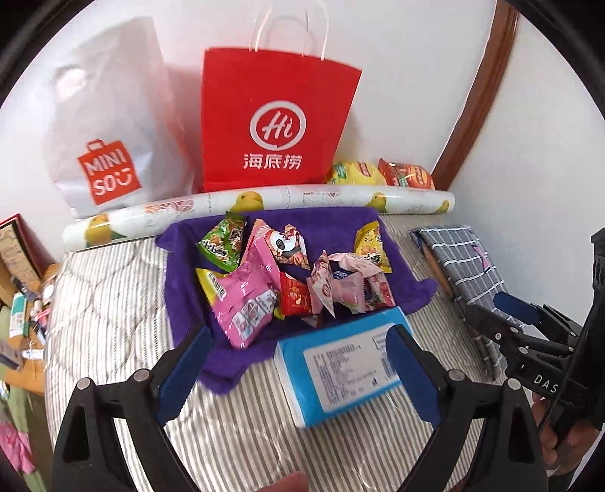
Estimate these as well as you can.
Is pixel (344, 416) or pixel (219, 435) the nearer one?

Looks like pixel (219, 435).

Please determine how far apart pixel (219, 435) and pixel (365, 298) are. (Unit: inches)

Close to 9.8 inches.

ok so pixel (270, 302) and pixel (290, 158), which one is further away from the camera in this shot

Pixel (290, 158) is the more distant one.

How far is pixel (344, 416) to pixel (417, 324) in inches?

The distance is about 7.3 inches.

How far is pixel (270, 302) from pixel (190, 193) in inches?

10.0 inches

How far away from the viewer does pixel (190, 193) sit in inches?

Close to 14.2 inches.

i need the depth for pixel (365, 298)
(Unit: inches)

11.9 inches from the camera.

